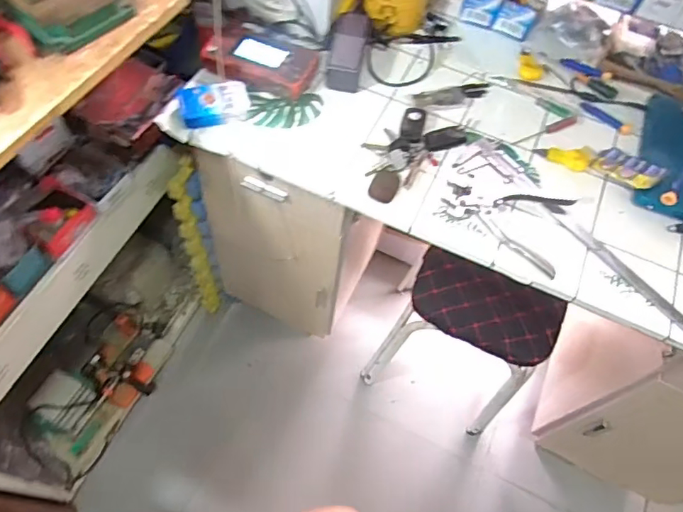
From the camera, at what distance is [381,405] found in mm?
1279

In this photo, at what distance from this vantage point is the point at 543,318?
0.94m

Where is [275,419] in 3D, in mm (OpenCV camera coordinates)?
(-163, 403, 1258)

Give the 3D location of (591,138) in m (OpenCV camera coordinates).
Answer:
(0.386, -0.181, 0.812)

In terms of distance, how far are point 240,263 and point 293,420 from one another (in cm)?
41.8

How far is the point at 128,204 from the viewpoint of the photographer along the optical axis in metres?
0.87

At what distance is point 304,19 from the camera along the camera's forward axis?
0.82 meters

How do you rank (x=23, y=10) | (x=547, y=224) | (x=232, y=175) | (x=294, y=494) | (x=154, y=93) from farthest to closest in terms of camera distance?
(x=294, y=494) → (x=154, y=93) → (x=232, y=175) → (x=547, y=224) → (x=23, y=10)

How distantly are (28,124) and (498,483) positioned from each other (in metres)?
1.19

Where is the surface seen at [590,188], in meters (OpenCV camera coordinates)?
(0.359, -0.097, 0.758)

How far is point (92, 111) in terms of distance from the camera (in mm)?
852

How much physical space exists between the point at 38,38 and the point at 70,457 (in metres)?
0.90

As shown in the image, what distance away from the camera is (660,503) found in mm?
1140

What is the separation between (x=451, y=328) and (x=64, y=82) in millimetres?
698

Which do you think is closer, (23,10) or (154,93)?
(23,10)

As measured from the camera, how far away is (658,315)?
66.5 cm

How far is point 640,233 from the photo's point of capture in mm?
728

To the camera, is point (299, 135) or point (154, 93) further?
point (154, 93)

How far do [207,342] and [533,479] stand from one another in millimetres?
863

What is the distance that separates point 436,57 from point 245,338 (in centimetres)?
83.7

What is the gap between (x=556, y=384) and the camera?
1147 millimetres

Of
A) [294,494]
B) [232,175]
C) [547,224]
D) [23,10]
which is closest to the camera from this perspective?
[23,10]

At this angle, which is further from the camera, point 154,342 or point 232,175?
point 154,342
